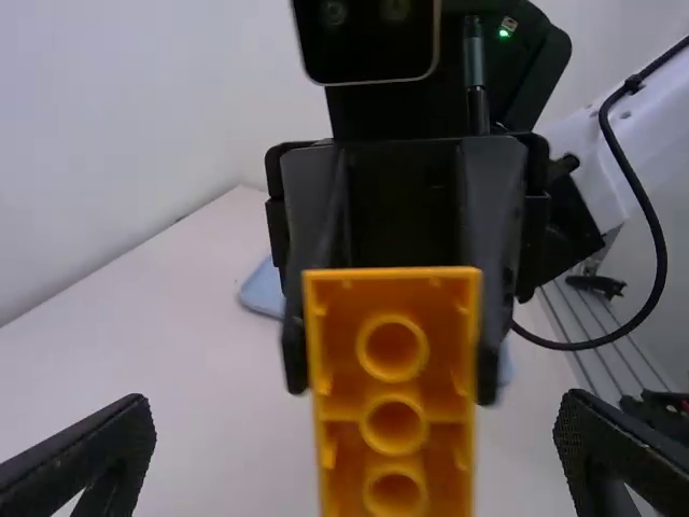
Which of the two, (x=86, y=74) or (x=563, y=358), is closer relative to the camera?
(x=86, y=74)

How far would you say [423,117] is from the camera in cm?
15.7

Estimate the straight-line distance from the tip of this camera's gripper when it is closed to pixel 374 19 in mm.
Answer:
106

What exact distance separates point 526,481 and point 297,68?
758mm

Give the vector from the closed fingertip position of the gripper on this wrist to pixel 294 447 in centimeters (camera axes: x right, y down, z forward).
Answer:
(-5.5, 13.5, 28.9)

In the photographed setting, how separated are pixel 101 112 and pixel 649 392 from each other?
757mm

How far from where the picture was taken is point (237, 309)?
0.55m

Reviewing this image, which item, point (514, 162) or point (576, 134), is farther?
point (576, 134)

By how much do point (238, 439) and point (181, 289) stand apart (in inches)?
9.90

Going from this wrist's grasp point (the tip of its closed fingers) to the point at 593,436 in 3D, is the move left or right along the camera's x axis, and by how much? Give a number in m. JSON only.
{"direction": "right", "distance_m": 0.046}

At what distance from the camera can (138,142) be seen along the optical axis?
0.58 meters

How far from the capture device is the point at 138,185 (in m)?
0.61

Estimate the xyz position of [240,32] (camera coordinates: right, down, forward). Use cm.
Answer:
(-21.0, -42.5, 77.1)

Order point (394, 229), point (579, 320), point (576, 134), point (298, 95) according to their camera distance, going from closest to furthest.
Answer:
1. point (394, 229)
2. point (576, 134)
3. point (579, 320)
4. point (298, 95)

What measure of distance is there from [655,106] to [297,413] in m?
0.38

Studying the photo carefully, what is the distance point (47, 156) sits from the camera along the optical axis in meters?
0.45

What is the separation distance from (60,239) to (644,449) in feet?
1.91

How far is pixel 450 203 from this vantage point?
14.5cm

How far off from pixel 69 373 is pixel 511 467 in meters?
0.44

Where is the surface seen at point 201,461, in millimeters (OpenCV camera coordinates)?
(-127, 166, 347)

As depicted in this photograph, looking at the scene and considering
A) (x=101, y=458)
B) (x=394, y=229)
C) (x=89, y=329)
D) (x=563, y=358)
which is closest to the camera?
(x=101, y=458)

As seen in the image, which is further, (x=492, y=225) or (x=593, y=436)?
(x=492, y=225)

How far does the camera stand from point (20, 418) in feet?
1.12

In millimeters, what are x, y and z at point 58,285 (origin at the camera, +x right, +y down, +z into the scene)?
(-362, 29, 511)

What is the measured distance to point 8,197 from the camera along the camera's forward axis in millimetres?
412

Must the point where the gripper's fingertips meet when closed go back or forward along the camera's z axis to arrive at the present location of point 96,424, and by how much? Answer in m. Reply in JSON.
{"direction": "back", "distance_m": 0.019}

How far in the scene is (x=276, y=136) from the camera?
2.849 ft
